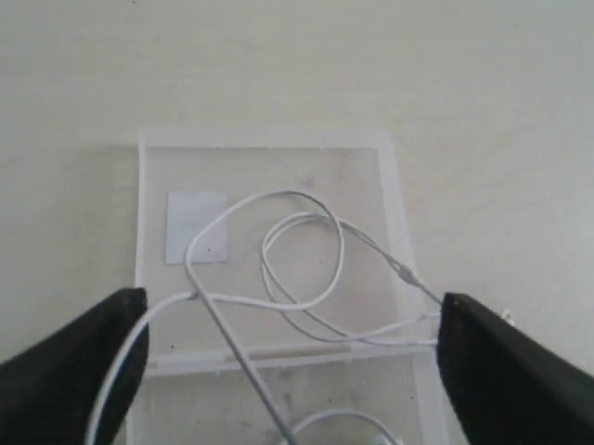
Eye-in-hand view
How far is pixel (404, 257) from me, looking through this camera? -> about 203 millimetres
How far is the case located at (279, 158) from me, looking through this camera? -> about 213 millimetres
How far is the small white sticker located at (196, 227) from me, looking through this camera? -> about 194 millimetres
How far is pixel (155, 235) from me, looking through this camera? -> about 190 millimetres
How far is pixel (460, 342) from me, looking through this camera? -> about 107 millimetres
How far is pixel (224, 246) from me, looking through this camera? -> about 192 millimetres
